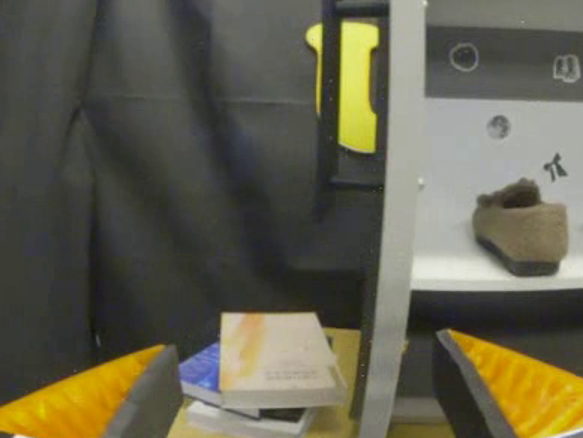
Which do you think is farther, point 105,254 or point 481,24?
point 105,254

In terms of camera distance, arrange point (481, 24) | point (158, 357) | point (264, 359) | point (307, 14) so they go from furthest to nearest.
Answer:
point (307, 14)
point (264, 359)
point (481, 24)
point (158, 357)

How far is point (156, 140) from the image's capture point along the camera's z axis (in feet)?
3.47

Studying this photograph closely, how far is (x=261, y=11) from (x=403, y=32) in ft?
3.08

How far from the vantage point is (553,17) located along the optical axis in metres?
0.63

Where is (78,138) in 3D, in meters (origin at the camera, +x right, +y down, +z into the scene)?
(-0.500, -0.192, 1.033)

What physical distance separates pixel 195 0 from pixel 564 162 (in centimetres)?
88.7

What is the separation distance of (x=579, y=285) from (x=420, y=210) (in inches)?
14.03

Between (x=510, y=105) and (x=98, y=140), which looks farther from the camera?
(x=98, y=140)

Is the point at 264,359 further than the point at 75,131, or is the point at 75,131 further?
the point at 75,131

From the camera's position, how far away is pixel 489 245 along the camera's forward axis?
1.815 ft

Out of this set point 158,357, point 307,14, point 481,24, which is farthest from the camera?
point 307,14

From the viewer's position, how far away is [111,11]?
989mm

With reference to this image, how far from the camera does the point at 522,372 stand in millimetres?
127

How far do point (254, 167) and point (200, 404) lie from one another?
1.934ft

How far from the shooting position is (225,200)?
1092 mm

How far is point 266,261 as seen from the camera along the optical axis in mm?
1131

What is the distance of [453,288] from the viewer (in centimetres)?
46.3

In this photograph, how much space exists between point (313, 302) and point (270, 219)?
25.8 cm

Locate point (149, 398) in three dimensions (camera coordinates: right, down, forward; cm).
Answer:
(-4.1, 6.3, 13.0)

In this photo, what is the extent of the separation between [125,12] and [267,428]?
40.93 inches

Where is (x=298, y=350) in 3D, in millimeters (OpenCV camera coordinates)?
(14, 277, 855)

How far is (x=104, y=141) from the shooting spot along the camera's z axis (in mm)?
1058
